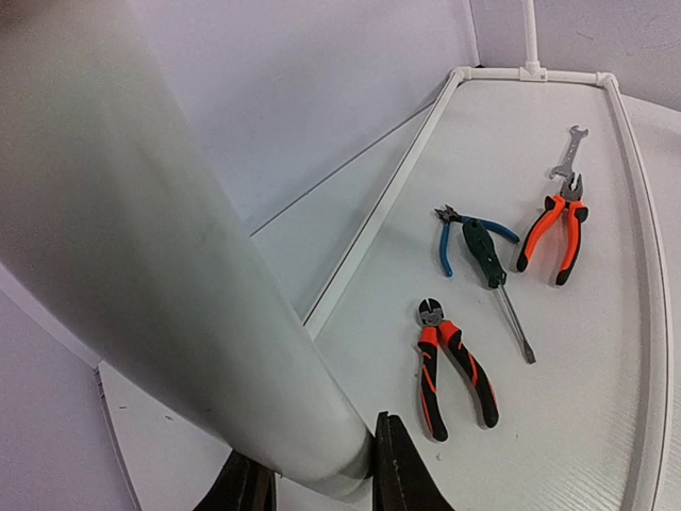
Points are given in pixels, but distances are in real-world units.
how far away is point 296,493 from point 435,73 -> 85.9 cm
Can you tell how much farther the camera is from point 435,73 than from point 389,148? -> 11.7 cm
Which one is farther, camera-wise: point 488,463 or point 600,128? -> point 600,128
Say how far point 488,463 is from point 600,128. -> 60.1 cm
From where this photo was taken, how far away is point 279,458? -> 6.9 cm
